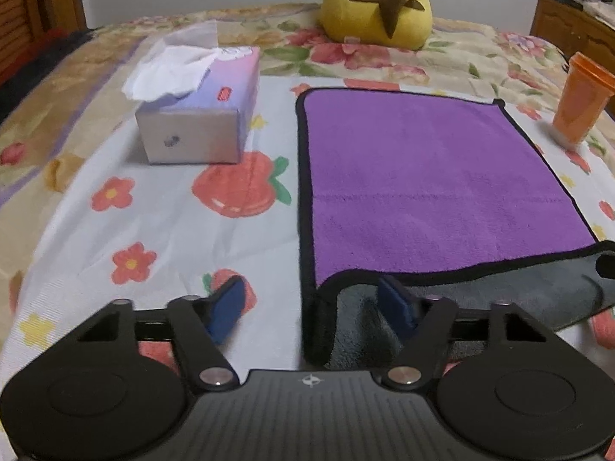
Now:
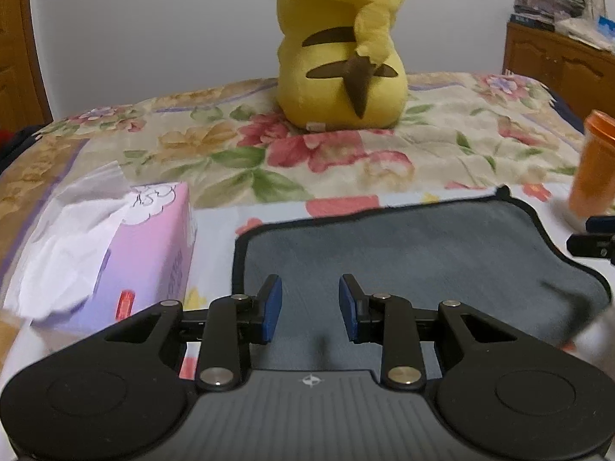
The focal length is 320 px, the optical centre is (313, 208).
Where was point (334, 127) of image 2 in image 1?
[367, 41]
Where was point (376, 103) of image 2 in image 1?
[404, 28]
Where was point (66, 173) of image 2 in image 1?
[130, 57]
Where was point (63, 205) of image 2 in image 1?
[167, 45]
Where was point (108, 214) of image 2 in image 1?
[200, 57]
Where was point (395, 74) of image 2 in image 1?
[422, 9]
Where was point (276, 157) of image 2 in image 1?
[318, 56]
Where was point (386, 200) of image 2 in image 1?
[405, 88]
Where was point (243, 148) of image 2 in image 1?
[291, 47]
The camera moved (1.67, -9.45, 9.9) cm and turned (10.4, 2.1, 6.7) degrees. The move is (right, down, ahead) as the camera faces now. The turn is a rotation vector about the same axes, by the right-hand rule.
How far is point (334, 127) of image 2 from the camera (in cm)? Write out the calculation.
Match in image 1: (367, 41)
Lens distortion: too large to triangulate
Depth by eye ≈ 51.2 cm
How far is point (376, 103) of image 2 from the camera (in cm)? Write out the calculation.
Match in image 1: (404, 28)
Lens distortion: too large to triangulate
Depth by eye ≈ 48.8 cm
